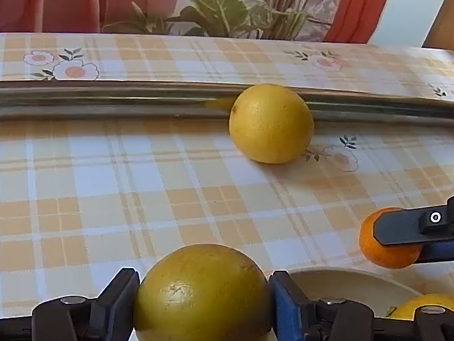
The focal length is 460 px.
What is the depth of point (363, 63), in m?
0.505
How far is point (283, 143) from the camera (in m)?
0.304
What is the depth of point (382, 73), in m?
0.498
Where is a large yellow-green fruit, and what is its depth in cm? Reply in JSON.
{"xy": [204, 299], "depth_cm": 12.0}
